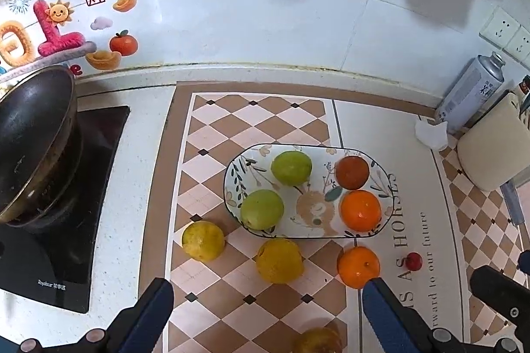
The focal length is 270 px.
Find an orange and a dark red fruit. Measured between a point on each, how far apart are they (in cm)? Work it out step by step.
Orange: pixel (359, 210), depth: about 37.0 cm
Dark red fruit: pixel (351, 172), depth: about 39.3 cm
Difference in the image plane: about 5.9 cm
Depth difference = 39.3 - 37.0 = 2.3 cm
Straight-line distance = sqrt(difference in the image plane^2 + depth difference^2) = sqrt(5.9^2 + 2.3^2) = 6.3 cm
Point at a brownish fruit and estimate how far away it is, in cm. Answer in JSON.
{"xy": [317, 349], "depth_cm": 29.3}
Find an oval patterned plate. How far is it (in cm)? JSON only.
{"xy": [321, 230], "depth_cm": 39.5}
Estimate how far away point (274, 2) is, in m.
0.350
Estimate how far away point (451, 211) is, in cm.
44.9
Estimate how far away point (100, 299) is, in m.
0.337
